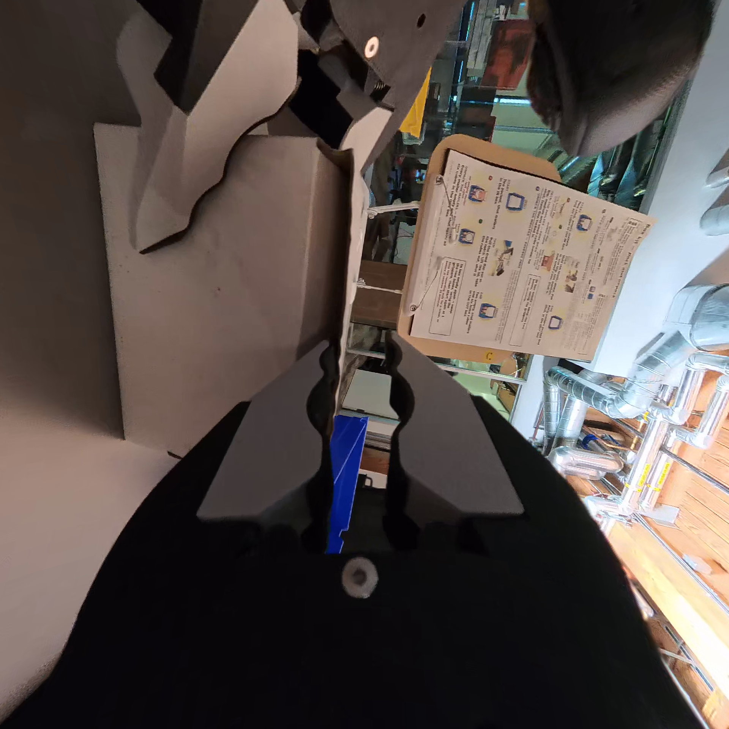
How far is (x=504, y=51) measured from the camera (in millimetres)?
2980

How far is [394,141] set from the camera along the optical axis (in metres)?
4.71

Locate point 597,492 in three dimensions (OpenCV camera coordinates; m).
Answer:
(2.316, 1.272, 3.046)

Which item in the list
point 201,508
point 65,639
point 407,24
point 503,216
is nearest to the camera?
point 201,508

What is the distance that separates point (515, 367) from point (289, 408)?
5151 mm

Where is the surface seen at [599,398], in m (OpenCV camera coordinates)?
(2.082, 0.298, 2.712)

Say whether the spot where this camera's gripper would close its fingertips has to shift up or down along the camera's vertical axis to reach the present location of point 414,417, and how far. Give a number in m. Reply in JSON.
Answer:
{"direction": "down", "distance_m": 0.028}

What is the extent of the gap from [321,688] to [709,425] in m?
3.31

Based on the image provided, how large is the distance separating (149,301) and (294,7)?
0.12 metres

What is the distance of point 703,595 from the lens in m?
2.06

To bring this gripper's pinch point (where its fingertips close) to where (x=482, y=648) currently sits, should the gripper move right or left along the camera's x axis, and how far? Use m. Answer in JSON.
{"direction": "right", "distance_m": 0.018}

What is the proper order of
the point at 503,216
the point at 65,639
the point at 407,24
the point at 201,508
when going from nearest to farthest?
the point at 201,508, the point at 407,24, the point at 65,639, the point at 503,216

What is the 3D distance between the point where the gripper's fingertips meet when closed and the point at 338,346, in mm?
12

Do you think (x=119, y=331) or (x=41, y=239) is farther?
(x=119, y=331)

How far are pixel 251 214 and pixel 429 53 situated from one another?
10.0 centimetres

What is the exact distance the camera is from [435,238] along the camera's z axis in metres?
0.49

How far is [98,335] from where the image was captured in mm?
149

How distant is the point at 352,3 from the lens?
9.2 centimetres

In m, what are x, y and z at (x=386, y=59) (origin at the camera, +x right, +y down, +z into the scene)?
(0.008, -0.115, 0.116)

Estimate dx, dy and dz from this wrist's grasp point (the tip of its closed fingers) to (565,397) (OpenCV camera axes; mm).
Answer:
(2290, 391, 3321)

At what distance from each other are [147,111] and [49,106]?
0.176ft

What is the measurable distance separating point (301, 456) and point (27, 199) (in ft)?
0.47

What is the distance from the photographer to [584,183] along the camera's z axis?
15.105 feet

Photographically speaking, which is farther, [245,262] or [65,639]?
[65,639]

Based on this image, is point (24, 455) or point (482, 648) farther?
point (24, 455)

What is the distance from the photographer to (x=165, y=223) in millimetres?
120

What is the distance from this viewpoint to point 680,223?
7.508 feet
